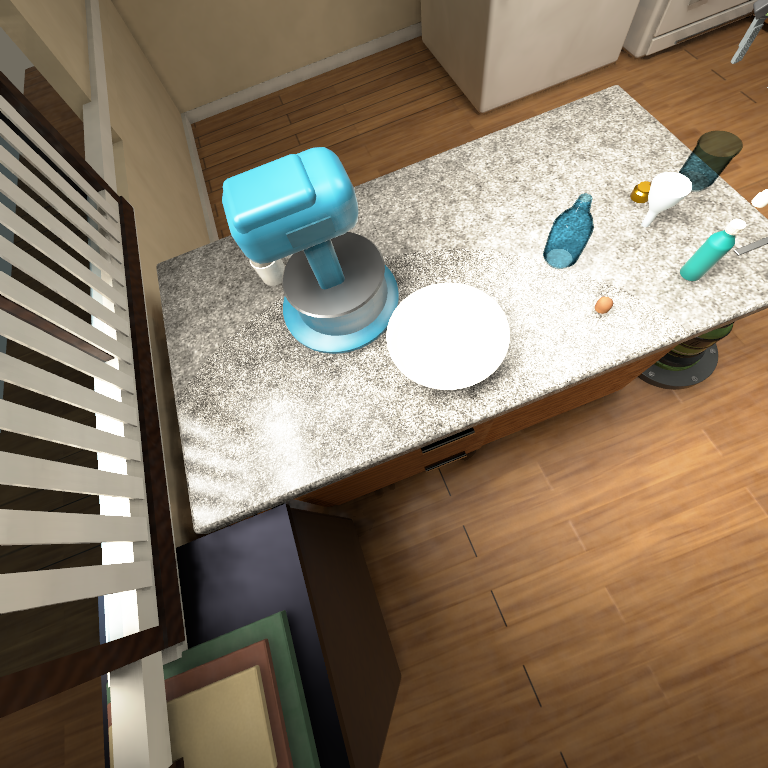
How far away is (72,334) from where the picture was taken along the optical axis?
94.1 centimetres

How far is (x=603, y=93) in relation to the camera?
1338 millimetres

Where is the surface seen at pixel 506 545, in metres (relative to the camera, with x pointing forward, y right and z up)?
(1.660, 0.547, -0.722)

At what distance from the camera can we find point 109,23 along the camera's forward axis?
2221 millimetres

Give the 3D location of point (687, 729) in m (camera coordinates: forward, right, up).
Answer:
(1.359, 1.110, -1.264)

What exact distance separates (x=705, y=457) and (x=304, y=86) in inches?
151.64

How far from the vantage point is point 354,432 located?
989mm

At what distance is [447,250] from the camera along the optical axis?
3.842ft

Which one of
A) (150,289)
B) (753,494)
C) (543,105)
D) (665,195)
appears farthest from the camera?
(543,105)

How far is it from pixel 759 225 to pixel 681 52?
2762mm

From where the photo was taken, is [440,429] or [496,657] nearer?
[440,429]

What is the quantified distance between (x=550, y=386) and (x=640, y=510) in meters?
1.119

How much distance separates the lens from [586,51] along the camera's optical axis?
257.6 cm

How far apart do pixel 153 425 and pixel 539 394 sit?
108.6 cm

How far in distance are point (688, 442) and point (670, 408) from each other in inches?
6.68

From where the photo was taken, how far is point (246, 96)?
313.4cm

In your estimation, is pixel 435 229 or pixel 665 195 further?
pixel 435 229

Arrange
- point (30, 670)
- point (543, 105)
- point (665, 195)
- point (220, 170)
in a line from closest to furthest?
1. point (30, 670)
2. point (665, 195)
3. point (543, 105)
4. point (220, 170)

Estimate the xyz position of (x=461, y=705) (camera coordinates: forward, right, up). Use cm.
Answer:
(147.2, 30.7, -127.4)

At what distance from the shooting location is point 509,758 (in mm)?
1395

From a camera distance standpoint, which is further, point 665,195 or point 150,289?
point 150,289

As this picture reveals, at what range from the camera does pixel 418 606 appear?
5.308 feet

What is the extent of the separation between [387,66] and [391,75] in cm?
13.4
